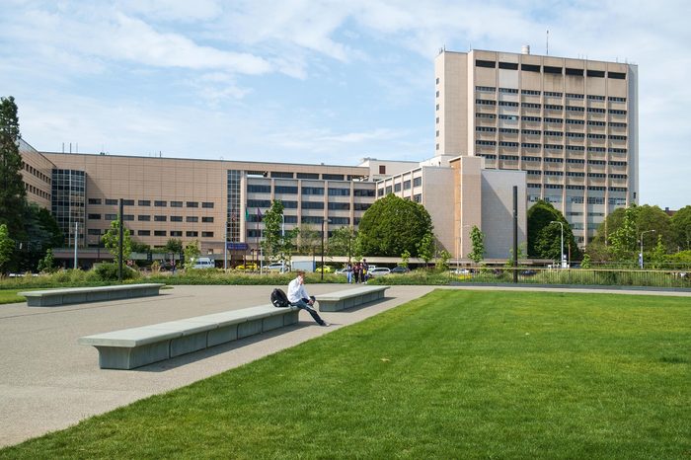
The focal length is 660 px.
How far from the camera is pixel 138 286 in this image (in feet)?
94.4

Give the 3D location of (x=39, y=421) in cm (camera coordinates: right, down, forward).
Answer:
(-316, 198, 685)

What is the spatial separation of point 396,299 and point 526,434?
22530mm

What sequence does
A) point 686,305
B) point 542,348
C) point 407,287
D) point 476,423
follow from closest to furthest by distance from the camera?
1. point 476,423
2. point 542,348
3. point 686,305
4. point 407,287

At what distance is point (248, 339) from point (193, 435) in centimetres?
812

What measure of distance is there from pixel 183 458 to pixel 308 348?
22.3 feet

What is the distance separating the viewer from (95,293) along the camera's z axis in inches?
1022

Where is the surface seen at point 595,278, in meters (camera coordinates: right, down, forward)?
(15.96, 3.12, 42.19)

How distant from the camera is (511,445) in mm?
6039

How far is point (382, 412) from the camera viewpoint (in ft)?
23.9

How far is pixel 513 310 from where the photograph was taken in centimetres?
2155

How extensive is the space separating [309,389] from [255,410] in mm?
1277

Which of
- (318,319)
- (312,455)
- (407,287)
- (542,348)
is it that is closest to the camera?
(312,455)

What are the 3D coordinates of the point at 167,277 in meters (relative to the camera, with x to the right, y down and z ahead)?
(-11.95, 3.21, 44.38)

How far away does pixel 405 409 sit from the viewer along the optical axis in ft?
24.4

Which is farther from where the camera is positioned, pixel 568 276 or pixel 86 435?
pixel 568 276

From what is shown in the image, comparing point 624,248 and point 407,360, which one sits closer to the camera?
point 407,360

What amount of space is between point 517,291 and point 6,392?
30699 millimetres

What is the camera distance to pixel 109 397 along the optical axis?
8.10 m

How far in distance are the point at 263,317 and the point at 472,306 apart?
10.4 m

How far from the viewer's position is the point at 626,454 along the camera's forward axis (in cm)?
577

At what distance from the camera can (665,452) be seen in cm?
584

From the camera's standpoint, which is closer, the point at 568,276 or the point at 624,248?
the point at 568,276
